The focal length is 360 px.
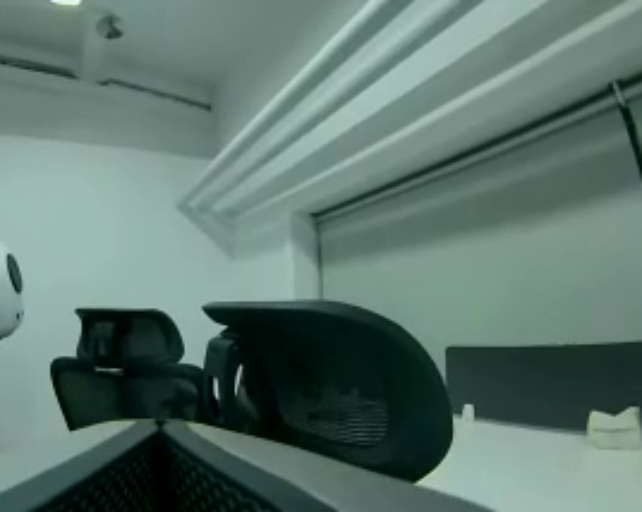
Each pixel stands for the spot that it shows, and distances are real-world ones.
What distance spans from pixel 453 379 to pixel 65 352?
225.2 cm

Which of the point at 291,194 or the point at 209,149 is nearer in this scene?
the point at 291,194

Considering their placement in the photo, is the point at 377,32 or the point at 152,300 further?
the point at 152,300

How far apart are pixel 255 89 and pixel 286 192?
0.880 m

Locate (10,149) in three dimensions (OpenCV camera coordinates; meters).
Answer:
(-2.162, -0.811, 1.899)

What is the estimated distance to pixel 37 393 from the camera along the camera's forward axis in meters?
1.802

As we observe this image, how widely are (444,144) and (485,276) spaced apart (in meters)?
0.564

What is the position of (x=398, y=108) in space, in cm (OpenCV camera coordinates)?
(36.3, -62.5, 161.3)

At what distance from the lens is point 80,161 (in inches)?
88.48

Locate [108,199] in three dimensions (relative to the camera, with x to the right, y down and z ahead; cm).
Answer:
(-153.1, -43.1, 234.8)

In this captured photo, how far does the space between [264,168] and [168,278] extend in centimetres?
108.7

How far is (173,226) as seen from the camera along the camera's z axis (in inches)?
104.10

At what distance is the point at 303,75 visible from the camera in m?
1.367

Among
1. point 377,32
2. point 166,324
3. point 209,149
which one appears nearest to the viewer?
point 166,324

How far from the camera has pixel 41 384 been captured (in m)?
1.838

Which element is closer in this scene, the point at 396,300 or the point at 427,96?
the point at 427,96

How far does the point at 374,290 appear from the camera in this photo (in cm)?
201.9

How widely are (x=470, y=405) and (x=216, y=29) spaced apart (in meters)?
2.746

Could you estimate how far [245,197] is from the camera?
2.539 m

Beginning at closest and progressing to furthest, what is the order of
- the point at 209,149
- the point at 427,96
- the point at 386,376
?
the point at 386,376 → the point at 427,96 → the point at 209,149

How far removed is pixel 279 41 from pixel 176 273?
1852 mm

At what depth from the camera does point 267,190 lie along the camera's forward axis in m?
2.419

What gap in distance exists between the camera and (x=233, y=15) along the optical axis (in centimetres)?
229.6
